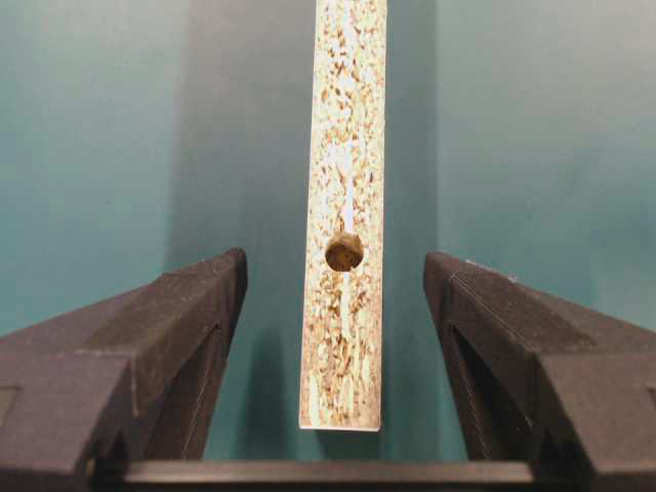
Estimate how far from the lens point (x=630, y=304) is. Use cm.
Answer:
17.5 cm
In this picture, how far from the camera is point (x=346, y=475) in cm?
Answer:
7.1 cm
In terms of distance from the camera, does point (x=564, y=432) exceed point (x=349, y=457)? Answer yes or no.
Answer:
no
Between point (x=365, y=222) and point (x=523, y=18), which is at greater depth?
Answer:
point (x=523, y=18)
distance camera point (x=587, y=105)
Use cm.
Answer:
18.8 cm
